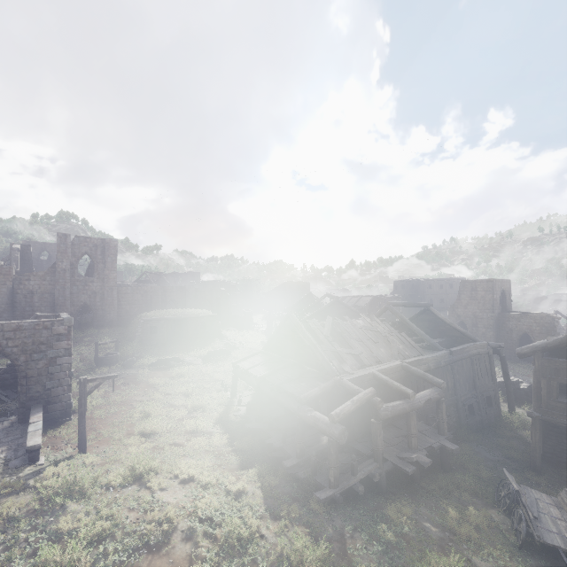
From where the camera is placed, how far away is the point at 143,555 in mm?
7891

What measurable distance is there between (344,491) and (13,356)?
56.5 ft

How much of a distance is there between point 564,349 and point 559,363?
7.38 feet

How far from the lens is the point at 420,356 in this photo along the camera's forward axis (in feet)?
58.8

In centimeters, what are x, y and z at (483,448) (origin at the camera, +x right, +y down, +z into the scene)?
(1186, 981, 1683)

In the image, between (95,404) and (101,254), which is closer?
(95,404)

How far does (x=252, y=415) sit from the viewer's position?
1777cm

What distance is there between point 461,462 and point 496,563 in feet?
23.2

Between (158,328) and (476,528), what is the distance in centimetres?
2939

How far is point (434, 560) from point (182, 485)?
8.75 meters

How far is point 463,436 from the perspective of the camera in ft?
58.6

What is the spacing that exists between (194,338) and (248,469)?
2163 cm

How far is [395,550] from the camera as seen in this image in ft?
29.1

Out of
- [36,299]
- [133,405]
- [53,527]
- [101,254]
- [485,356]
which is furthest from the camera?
[101,254]

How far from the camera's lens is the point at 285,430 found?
14.6 metres

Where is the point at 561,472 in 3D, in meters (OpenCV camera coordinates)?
(14.42, 9.82, 14.72)

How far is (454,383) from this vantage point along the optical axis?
61.0ft

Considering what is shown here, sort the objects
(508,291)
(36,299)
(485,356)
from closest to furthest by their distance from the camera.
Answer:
(485,356) → (36,299) → (508,291)

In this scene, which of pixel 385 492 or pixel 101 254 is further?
pixel 101 254

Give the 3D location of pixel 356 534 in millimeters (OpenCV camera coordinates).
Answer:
(2407, 8271, 9336)

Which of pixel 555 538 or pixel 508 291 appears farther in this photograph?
pixel 508 291

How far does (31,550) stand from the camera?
25.6 ft

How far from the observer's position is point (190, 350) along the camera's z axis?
97.4 feet
